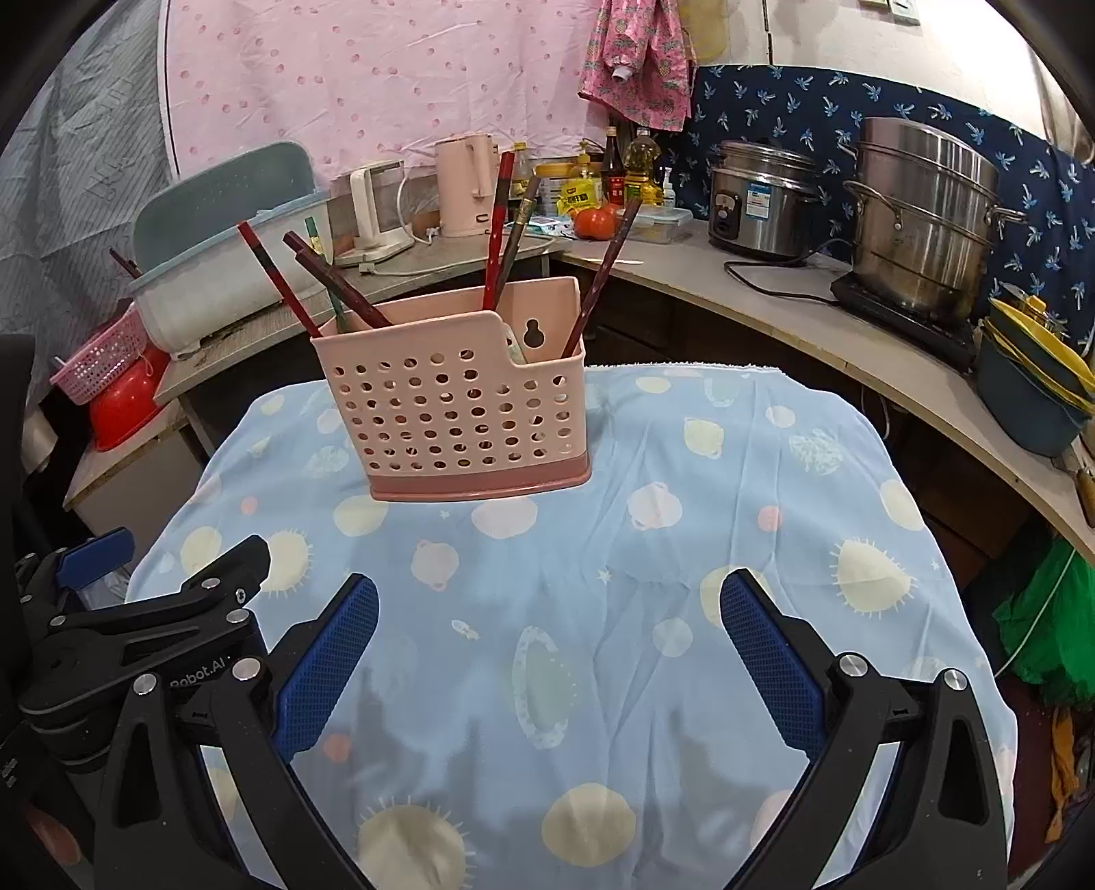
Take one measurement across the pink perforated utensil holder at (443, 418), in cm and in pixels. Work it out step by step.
Physical size ≈ 16.1 cm
Edge pixels: (442, 292), (469, 499)
Size in pixels = √((469 - 442)² + (499 - 292)²) = 209 px
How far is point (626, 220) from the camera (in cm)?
26.2
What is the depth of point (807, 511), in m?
0.276
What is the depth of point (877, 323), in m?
0.527
